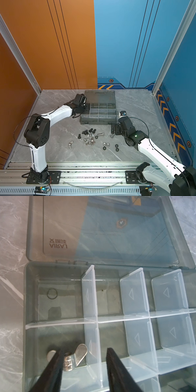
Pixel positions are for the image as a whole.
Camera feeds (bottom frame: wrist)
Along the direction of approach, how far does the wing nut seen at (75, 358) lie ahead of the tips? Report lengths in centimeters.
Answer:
Estimated 3.0 centimeters.
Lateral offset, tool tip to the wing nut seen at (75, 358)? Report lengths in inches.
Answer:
I'd say 0.5 inches to the left.
